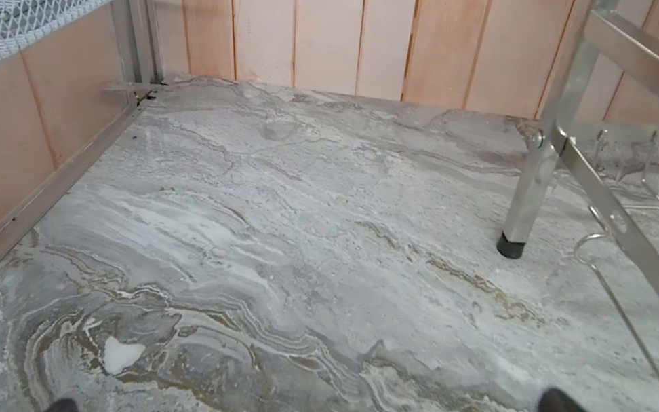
From the viewpoint of this photo, pixel column 498, row 107 is 477 mm away.
From the viewpoint of this photo, pixel column 512, row 265 is 304 mm away.
From the viewpoint of this photo, pixel column 121, row 118 is 398 mm away.
From the viewpoint of this photo, pixel column 175, row 62 is 499 mm away.
